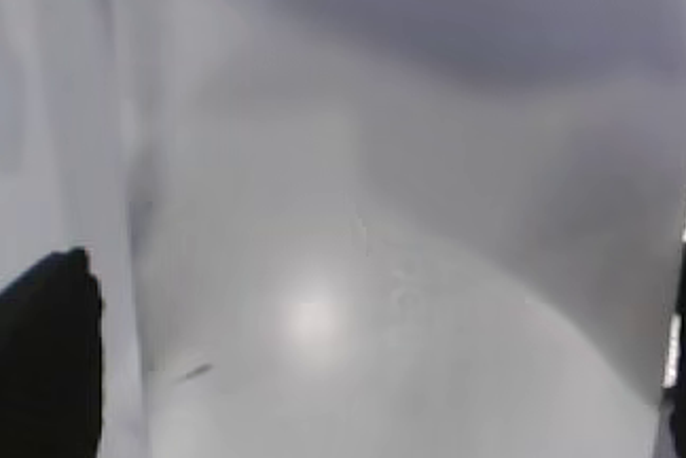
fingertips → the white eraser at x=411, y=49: 3.3 cm
